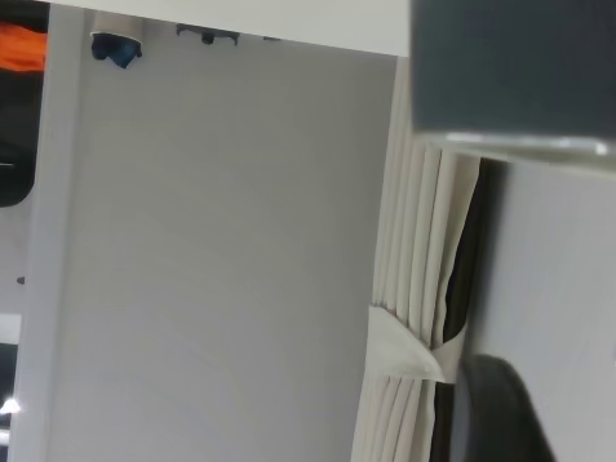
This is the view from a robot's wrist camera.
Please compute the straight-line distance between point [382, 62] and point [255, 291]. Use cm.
44

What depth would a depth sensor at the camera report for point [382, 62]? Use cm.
133

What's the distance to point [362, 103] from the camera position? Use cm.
133

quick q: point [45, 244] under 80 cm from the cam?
nope

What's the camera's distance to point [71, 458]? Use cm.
136

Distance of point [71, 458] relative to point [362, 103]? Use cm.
78

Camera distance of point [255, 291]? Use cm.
134

